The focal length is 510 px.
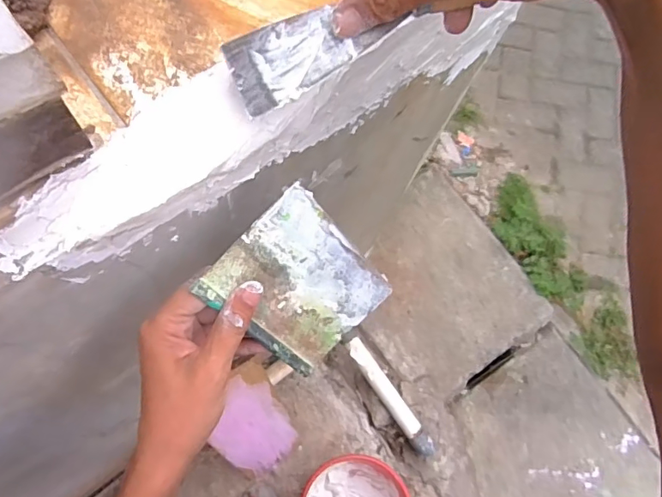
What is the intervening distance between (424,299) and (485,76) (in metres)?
0.788

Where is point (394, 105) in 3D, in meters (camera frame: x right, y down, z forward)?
(0.044, -0.101, 0.378)

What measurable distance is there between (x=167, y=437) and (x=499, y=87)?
66.53 inches

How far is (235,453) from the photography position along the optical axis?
3.195 feet

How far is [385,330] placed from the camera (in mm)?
1425

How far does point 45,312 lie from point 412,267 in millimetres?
1243

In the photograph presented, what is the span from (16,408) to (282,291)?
0.210m

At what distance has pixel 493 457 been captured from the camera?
1.318 meters

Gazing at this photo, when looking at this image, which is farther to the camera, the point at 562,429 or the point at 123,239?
the point at 562,429

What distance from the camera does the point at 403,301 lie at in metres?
1.449

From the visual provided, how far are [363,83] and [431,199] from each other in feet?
4.024

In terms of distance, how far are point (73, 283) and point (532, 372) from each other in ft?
4.533

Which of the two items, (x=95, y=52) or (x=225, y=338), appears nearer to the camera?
(x=95, y=52)

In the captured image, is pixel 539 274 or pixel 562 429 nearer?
pixel 562 429

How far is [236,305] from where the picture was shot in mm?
296

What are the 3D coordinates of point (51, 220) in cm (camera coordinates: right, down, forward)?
(-12.9, -1.3, 22.5)

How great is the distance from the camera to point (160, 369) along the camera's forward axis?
0.919 ft

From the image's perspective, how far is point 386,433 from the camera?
1.266 meters

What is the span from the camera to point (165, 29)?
0.265m

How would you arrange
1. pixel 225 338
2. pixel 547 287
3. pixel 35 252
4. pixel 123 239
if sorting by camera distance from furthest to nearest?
pixel 547 287 > pixel 225 338 > pixel 123 239 > pixel 35 252

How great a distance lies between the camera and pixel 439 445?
1294 millimetres

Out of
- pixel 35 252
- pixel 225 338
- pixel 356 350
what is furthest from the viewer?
pixel 356 350

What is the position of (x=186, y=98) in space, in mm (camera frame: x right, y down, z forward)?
(-74, -75, 256)
